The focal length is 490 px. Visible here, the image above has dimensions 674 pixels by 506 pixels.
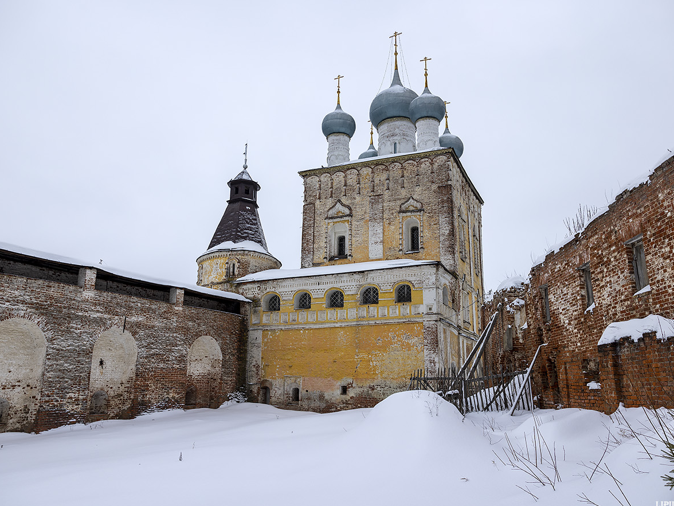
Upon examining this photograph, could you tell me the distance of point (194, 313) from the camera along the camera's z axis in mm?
16373

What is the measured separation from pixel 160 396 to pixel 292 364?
4.77m

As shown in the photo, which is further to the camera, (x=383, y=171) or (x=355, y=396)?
(x=383, y=171)

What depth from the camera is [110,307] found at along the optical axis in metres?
13.8

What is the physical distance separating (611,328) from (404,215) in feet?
49.2

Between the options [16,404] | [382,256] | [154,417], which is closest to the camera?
[16,404]

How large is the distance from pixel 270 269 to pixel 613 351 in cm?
1702

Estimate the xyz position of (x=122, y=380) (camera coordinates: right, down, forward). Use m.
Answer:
(-6.10, 3.63, 14.18)

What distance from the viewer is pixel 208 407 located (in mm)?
16560

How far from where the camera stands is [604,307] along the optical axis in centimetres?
733

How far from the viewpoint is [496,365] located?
12478mm

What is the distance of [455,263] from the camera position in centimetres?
1989

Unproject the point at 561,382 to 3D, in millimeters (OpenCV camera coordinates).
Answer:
(3974, 2295, 8634)

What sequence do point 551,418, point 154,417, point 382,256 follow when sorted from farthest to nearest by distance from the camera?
point 382,256
point 154,417
point 551,418

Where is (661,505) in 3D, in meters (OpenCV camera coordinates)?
(2.04, 1.58, 3.06)

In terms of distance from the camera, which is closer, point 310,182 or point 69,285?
point 69,285

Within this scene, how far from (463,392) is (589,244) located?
4.54m

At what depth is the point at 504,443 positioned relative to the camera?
6.59m

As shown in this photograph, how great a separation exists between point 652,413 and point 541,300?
4.64 metres

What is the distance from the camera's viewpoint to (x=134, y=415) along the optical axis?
46.3ft

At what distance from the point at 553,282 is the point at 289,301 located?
36.6ft

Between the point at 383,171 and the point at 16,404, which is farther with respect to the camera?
the point at 383,171

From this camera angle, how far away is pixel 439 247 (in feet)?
66.2
